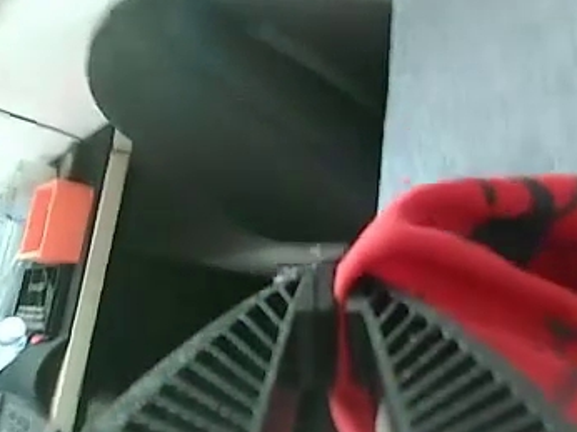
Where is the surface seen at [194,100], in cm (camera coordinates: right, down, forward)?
(-10.7, -13.1, 86.8)

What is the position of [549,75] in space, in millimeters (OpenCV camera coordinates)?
(163, -87, 451)

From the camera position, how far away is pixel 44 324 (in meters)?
1.23

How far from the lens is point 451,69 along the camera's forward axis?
529mm

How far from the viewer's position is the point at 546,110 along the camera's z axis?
446 millimetres

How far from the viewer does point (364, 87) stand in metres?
0.90

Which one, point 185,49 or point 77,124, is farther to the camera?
point 77,124

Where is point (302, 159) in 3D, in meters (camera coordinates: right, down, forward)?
(0.016, -0.066, 0.881)

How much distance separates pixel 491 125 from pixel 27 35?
28.08 inches

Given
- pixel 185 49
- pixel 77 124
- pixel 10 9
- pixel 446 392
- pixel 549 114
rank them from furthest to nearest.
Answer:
pixel 77 124 → pixel 10 9 → pixel 185 49 → pixel 549 114 → pixel 446 392

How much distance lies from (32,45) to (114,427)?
39.42 inches

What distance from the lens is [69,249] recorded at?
4.046 ft

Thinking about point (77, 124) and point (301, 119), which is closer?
point (301, 119)

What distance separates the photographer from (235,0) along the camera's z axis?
847 mm

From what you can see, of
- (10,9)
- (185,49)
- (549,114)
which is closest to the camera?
(549,114)

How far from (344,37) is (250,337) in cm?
80.1

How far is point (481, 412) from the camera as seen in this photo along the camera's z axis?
3.67 inches

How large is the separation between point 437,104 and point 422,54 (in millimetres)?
55

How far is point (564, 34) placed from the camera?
450 mm

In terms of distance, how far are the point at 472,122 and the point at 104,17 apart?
0.56 m

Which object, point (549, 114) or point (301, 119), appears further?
point (301, 119)

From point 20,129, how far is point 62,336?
0.35 m

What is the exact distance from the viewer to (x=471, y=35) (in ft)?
1.72
